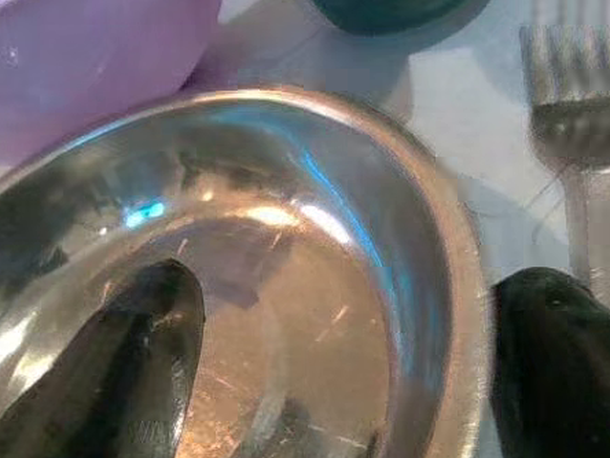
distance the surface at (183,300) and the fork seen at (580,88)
10.6 centimetres
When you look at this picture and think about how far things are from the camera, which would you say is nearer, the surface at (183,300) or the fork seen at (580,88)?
The surface at (183,300)
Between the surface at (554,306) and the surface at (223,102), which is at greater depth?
The surface at (223,102)
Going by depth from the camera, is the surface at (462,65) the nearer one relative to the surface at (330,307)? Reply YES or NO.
NO
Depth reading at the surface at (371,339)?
12.3 centimetres
